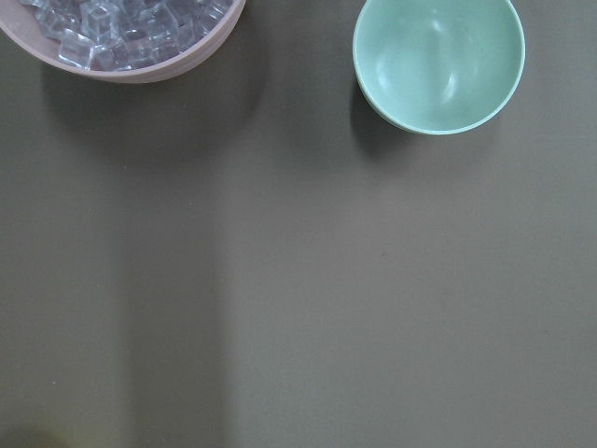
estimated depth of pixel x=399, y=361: 38.8 centimetres.
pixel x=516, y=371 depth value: 38.9 centimetres.
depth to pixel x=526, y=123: 38.9 centimetres.
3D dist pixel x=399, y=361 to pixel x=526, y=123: 24.3 centimetres.
